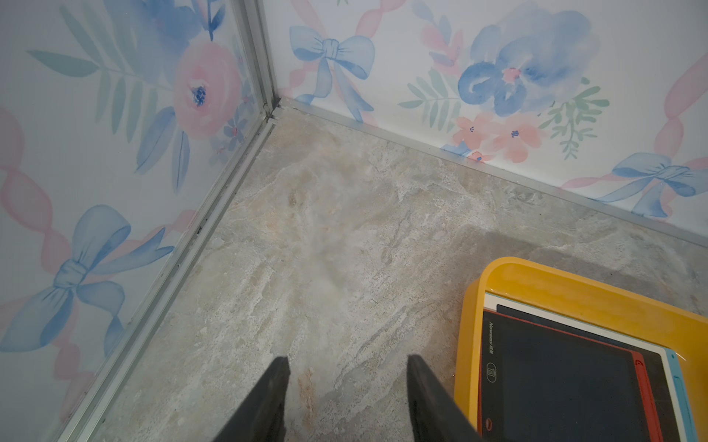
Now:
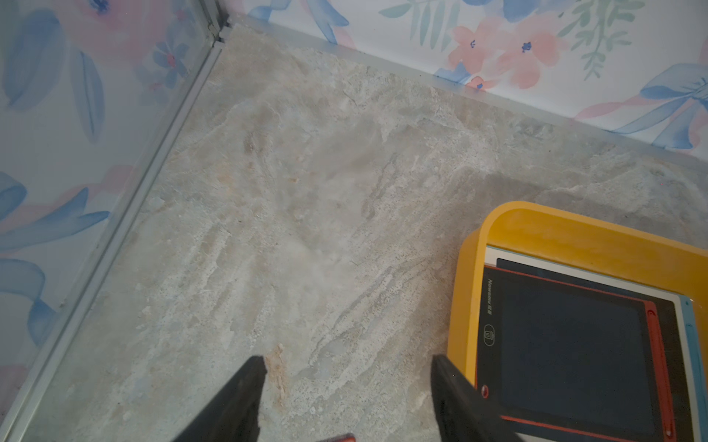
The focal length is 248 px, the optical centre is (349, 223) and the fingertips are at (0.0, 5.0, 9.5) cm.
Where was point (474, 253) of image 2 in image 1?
[475, 299]
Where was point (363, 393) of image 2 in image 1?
[380, 418]
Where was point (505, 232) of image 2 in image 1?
[503, 282]
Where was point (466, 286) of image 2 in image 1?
[469, 326]
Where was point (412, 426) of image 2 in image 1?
out of view
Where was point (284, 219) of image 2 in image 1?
[318, 261]
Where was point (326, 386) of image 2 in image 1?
[348, 409]
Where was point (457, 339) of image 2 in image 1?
[462, 372]
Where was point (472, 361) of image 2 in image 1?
[474, 395]
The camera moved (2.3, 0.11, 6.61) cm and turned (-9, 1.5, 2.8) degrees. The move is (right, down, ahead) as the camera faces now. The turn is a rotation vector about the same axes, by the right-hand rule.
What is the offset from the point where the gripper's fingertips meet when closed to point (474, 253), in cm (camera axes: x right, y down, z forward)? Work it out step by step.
Match in image 1: (475, 299)
Lens distortion: small
Without the rotation = (475, 299) rotated by (9, -1.5, -2.8) degrees = (465, 252)
Disparity in x = 465 - 474 = -9 px, too small to triangulate
Estimated depth ≈ 23.8 cm
Right of the camera ≈ 12.0 cm
Down from the camera ≈ 2.7 cm
From the fingertips = (right, down, depth) - fingertips = (12.0, 2.7, 23.8) - (0.0, 5.0, 9.5) = (12.0, -2.3, 14.3) cm
If I closed now, would that point be between the fingertips? no
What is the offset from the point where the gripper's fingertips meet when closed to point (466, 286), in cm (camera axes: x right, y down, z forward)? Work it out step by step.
Match in image 1: (469, 326)
Lens distortion: small, but non-square pixels can throw off triangulation
Estimated depth ≈ 24.3 cm
Right of the camera ≈ 11.4 cm
Down from the camera ≈ 5.7 cm
From the fingertips = (right, down, depth) - fingertips = (11.4, 5.7, 24.3) - (0.0, 5.0, 9.5) = (11.4, 0.7, 14.8) cm
If I closed now, would that point be between the fingertips? no
